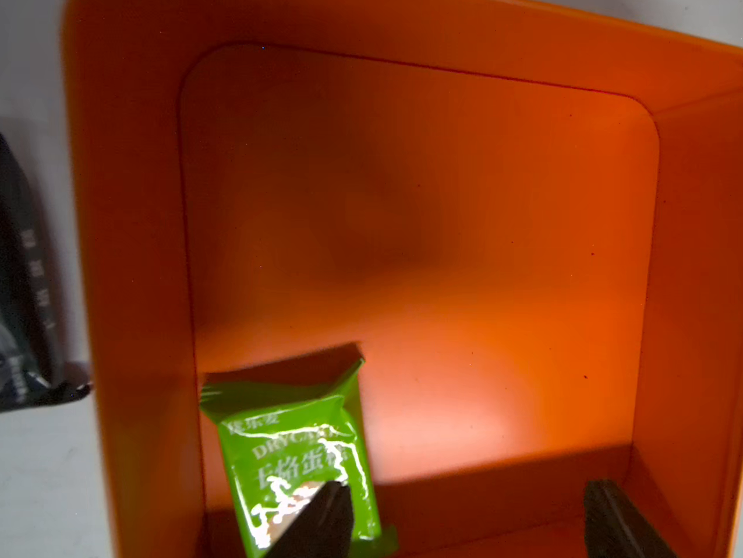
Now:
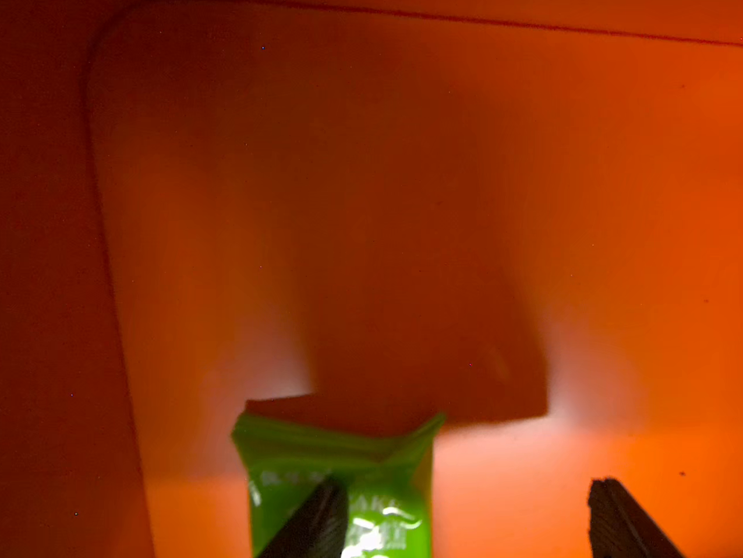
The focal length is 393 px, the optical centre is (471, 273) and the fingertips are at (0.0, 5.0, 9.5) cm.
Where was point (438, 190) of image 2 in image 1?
[416, 178]
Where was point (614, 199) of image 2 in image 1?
[531, 186]
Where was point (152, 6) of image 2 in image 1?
[230, 52]
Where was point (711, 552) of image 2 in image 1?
[609, 437]
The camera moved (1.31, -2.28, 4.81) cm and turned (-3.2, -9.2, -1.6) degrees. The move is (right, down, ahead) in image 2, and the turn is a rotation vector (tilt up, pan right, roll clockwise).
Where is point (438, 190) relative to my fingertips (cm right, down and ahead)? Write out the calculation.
Same point in image 1: (416, 178)
Lens distortion: small
Without the rotation = (416, 178) rotated by (3.2, 9.2, 1.6) degrees = (482, 155)
Parallax in x = 482 - 438 = 44 px
Pixels from centre = 482 - 471 = 11 px
Depth = (focal length * move right - pixels from centre * move ahead) / parallax = (393 * 1.31 - 11 * 4.81) / 44 = (514.83 - 52.91) / 44 = 461.92 / 44 = 10.5 cm
Right of the camera = (x - centre x) * depth / focal length = (438 - 471) * 10.5 / 393 = -0.9 cm
Down from the camera = (y - centre y) * depth / focal length = (190 - 273) * 10.5 / 393 = -2.2 cm
Offset = (right, down, depth) - fingertips = (-0.9, -2.2, 10.5) - (0.0, 5.0, 9.5) = (-0.9, -7.2, 1.0) cm
Between the fingers? no
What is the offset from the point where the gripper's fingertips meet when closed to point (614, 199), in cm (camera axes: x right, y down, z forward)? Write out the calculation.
Same point in image 1: (531, 186)
Lens distortion: small, but non-square pixels can throw off triangulation
Depth: about 10.3 cm
Right of the camera = (x - centre x) * depth / focal length = (614 - 471) * 10.3 / 393 = 3.7 cm
Down from the camera = (y - centre y) * depth / focal length = (199 - 273) * 10.3 / 393 = -1.9 cm
Offset = (right, down, depth) - fingertips = (3.7, -1.9, 10.3) - (0.0, 5.0, 9.5) = (3.7, -6.9, 0.8) cm
Between the fingers? no
